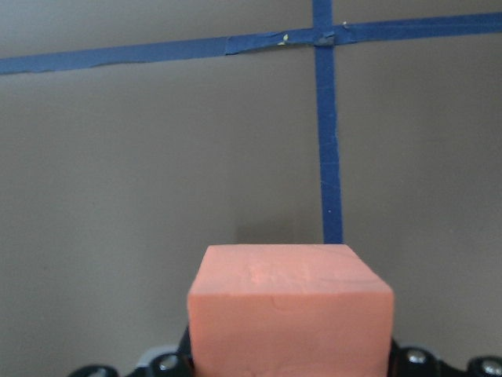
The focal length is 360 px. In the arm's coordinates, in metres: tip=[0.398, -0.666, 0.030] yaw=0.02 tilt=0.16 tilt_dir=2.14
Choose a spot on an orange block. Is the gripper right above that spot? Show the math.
Orange block: pixel (278, 310)
Where the gripper would land: (281, 304)
Offset right in the image: about 0.001 m
Offset up in the image: about 0.023 m
Image right, in the arm's axes = (cos(yaw), sin(yaw)) = (cos(0.02), sin(0.02)) = (1.000, 0.020)
Image up, in the arm's axes = (-sin(yaw), cos(yaw)) = (-0.020, 1.000)
Move = offset right * image right + offset up * image up = 0.001 * (1.000, 0.020) + 0.023 * (-0.020, 1.000) = (0.001, 0.023) m
Target = tip + move = (0.398, -0.666) + (0.001, 0.023) = (0.399, -0.643) m
Length of the move = sqrt(0.001^2 + 0.023^2) = 0.023 m
Lined up (within 0.02 m)? 0.023 >= 0.02, so no
